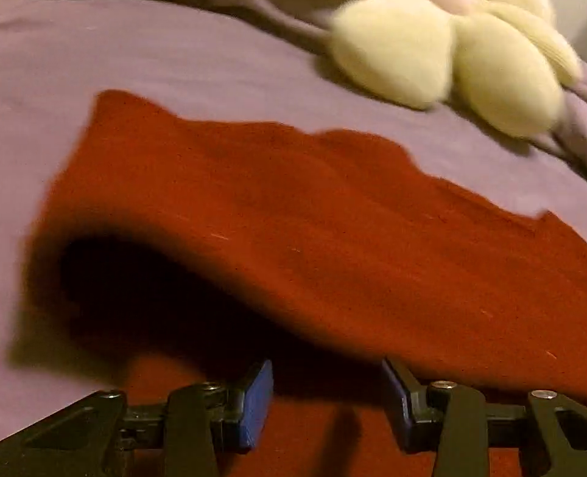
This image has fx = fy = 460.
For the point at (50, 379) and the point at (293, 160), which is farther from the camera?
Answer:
point at (293, 160)
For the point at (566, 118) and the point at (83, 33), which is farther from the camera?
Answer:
point at (566, 118)
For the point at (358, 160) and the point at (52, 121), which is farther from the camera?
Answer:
point at (358, 160)
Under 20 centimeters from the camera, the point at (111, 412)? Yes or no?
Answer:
yes
